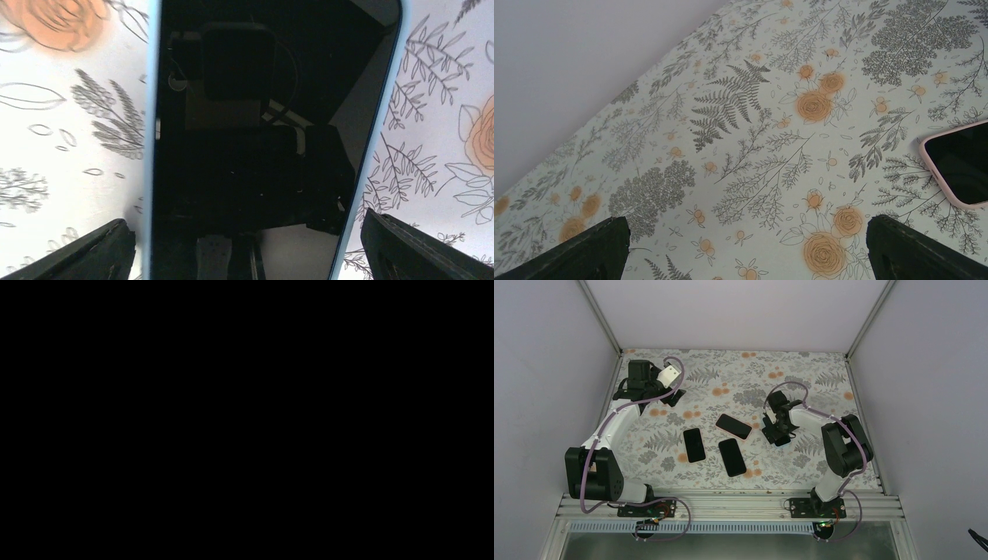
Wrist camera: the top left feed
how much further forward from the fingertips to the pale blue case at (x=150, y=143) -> ~0.3in
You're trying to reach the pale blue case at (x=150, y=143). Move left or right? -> Left
